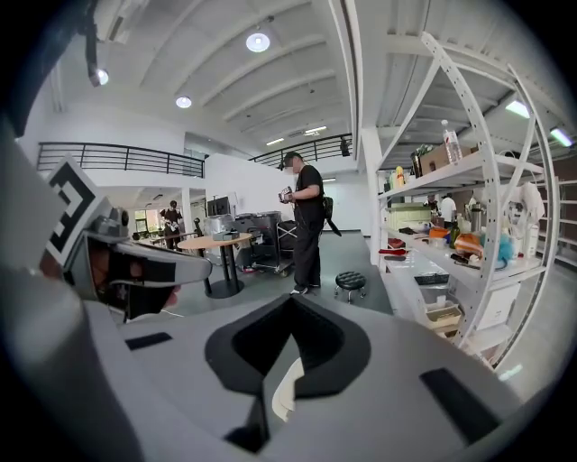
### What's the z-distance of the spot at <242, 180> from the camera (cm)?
It's roughly 399.1 cm from the lens.

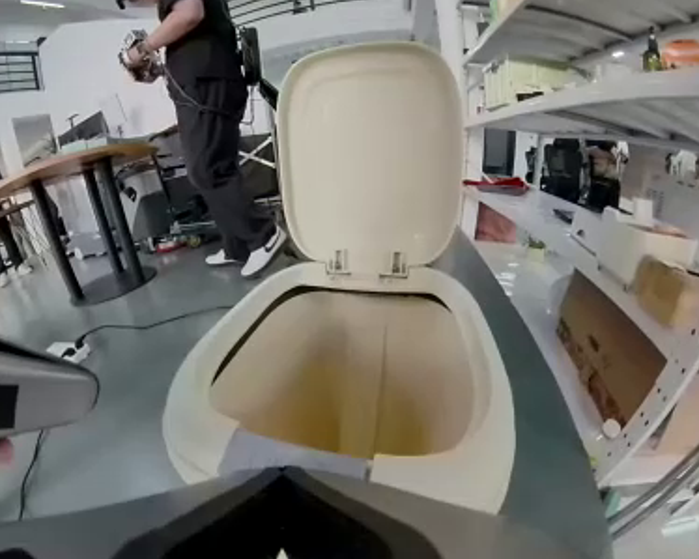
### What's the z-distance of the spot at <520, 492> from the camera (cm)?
It's roughly 43.3 cm from the lens.

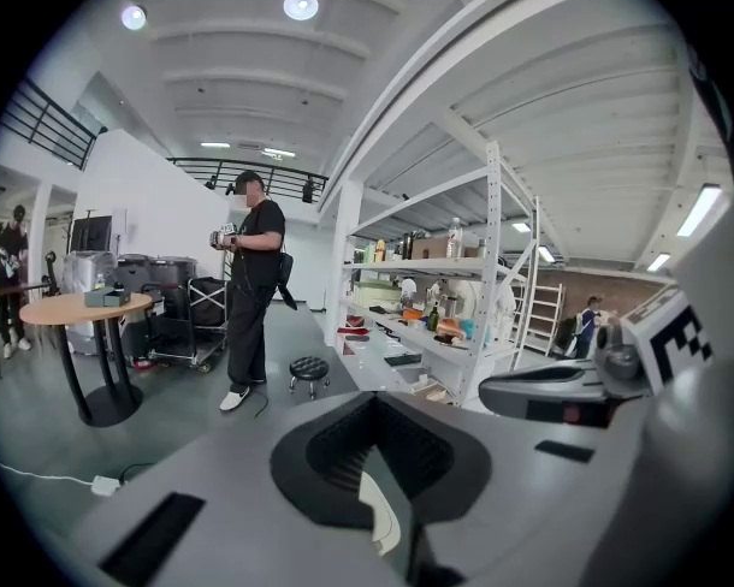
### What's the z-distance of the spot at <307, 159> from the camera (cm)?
It's roughly 575.6 cm from the lens.

